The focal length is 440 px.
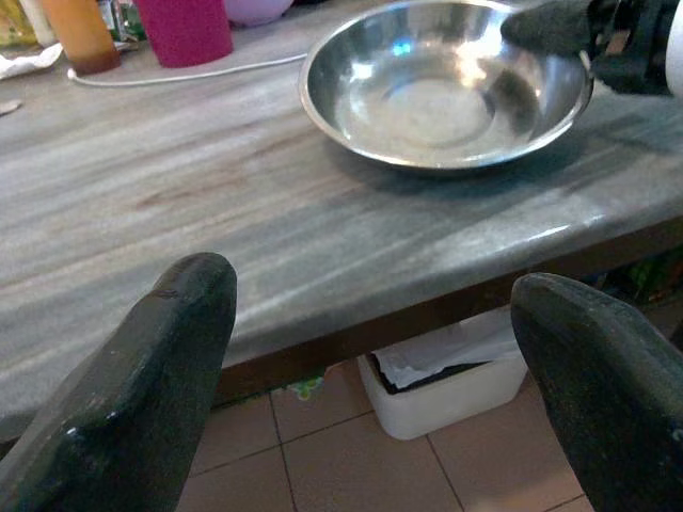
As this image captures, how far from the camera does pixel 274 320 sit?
0.550 ft

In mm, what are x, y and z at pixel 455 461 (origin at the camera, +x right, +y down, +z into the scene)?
(201, 386, 807)

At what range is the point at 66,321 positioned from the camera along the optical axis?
0.575 ft

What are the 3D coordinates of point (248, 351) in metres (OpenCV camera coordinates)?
(-0.038, 0.038, 0.169)

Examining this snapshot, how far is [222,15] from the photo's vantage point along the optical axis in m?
0.435

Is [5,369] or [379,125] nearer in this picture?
[5,369]

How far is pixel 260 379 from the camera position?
0.180 meters

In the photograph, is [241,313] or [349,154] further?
[349,154]

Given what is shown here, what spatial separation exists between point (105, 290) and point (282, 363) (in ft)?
0.274

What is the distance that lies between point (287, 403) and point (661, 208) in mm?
844

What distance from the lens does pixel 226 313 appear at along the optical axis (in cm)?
9.5

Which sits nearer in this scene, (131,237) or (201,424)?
(201,424)

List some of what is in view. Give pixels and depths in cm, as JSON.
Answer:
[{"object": "bowl", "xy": [438, 96], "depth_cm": 28.2}, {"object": "white bin", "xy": [438, 383], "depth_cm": 70.1}]

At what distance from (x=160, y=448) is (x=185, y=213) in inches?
6.91

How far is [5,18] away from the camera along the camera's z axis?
534 mm

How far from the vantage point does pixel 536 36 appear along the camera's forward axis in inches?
9.78

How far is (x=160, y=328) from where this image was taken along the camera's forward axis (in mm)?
67

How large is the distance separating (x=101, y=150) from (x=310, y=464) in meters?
0.722
